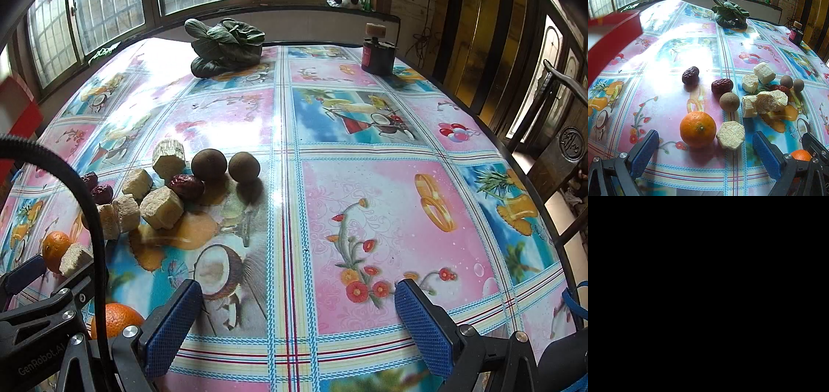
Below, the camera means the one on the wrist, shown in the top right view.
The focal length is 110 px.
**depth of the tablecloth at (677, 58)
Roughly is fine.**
~8 in

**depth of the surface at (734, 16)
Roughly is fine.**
~12 in

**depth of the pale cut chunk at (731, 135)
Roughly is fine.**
~4 in

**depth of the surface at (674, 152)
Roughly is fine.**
~4 in

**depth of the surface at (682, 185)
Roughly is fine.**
~3 in

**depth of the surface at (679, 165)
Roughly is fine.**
~4 in

